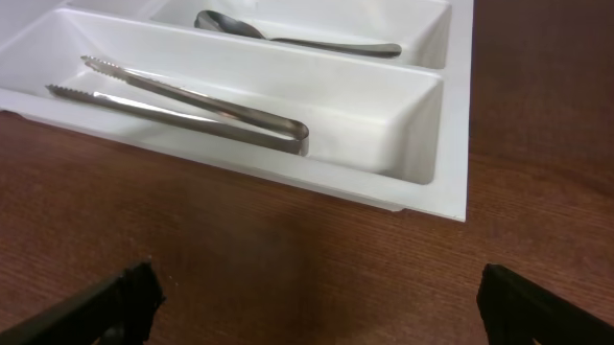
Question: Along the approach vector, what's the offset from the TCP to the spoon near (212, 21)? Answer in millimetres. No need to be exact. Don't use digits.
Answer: Two hundred sixty-three millimetres.

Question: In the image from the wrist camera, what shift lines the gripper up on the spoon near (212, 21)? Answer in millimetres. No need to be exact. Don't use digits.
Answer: Ninety-seven millimetres left; fifty-four millimetres up.

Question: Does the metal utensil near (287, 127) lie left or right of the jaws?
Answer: Left.

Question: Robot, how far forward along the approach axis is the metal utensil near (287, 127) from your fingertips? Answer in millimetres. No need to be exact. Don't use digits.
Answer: One hundred seventy-six millimetres.

